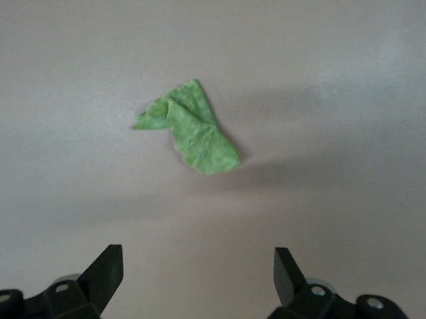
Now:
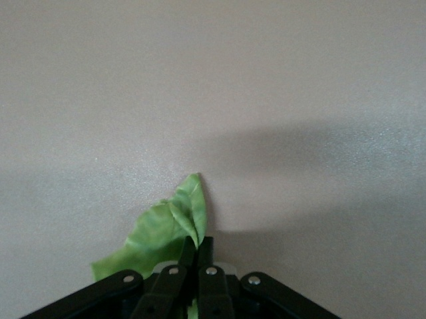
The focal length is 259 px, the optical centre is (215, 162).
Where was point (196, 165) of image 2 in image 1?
[186, 70]
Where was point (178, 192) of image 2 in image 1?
[176, 85]
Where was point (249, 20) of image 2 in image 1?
out of view
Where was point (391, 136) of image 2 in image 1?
[293, 55]
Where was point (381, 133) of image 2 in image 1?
[288, 53]
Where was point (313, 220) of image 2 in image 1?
[250, 102]
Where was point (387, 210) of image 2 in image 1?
[288, 96]
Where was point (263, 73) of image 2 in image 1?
[225, 15]
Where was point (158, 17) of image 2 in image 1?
out of view
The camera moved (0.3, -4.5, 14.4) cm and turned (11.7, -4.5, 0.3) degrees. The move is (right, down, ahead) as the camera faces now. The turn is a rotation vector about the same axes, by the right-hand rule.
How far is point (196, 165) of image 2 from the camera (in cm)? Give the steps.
In image 1: (186, 70)
Lens distortion: small
Corrected for the turn = (186, 70) rotated by (-11.7, 4.5, -0.3) degrees = (207, 127)
Shift in y = 127 − 165 = -38 px
Pixels from centre = 127 − 162 = -35 px
Depth = (focal length × move down − pixels from centre × move ahead) ÷ shift = (259 × (-4.5) − (-35) × 14.4) ÷ (-38) = (-1165.5 − (-504)) ÷ (-38) = -661.5 ÷ (-38) = 17.4 cm
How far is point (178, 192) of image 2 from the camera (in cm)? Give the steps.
In image 1: (176, 85)
Lens distortion: small
Corrected for the turn = (176, 85) rotated by (-11.7, 4.5, -0.3) degrees = (197, 141)
Shift in y = 141 − 192 = -51 px
Pixels from centre = 141 − 162 = -21 px
Depth = (focal length × move down − pixels from centre × move ahead) ÷ shift = (259 × (-4.5) − (-21) × 14.4) ÷ (-51) = (-1165.5 − (-302.4)) ÷ (-51) = -863.1 ÷ (-51) = 16.9 cm
